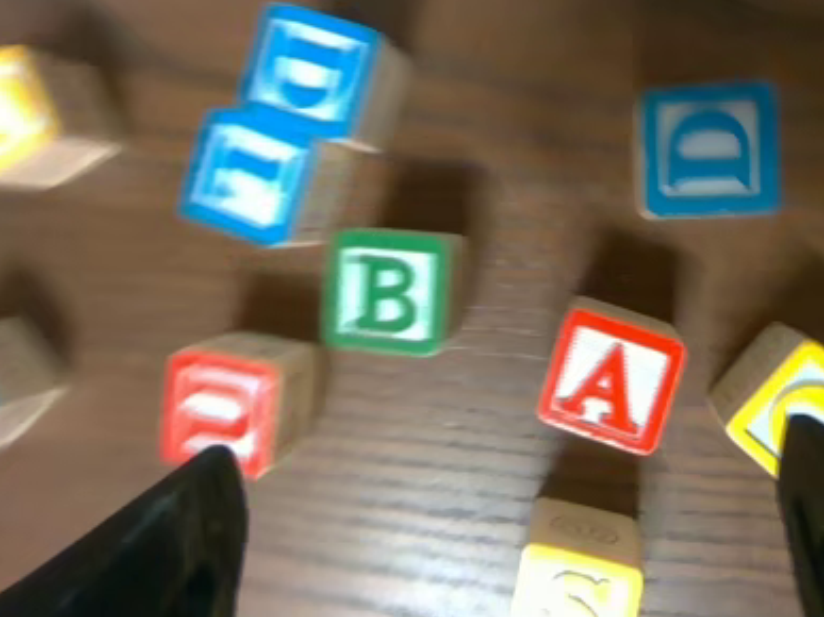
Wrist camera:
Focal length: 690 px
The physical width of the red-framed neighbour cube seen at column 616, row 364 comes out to 1 in.
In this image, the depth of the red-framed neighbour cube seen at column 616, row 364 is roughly 7 in.
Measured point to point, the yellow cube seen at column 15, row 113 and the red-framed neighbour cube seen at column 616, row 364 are 7 in apart.
